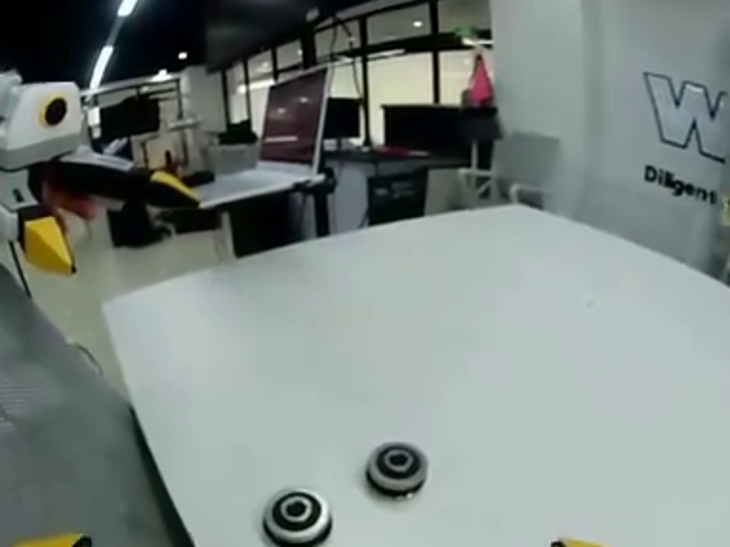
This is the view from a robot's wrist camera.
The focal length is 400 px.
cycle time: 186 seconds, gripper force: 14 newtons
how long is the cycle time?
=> the cycle time is 186 seconds.
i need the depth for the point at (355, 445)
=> The point at (355, 445) sits about 288 mm away.
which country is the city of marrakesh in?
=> morocco
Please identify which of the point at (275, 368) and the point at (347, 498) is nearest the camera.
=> That would be the point at (347, 498).
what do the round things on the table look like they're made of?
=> metal, with some black parts
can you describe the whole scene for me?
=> a big pale table fills most of the view, with a couple of round ringed parts near its front edge. on the left there's a white and black robot arm with yellow tips, and behind it an open laptop. further back are desks with monitors, a chair and windows, plus a wall with lettering on the right.
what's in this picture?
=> a pale table with two round black and silver objects on it, in an office-like room with a robot arm off to the left.
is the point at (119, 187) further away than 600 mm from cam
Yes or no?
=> no
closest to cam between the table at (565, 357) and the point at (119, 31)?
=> The table at (565, 357) is the nearer one.
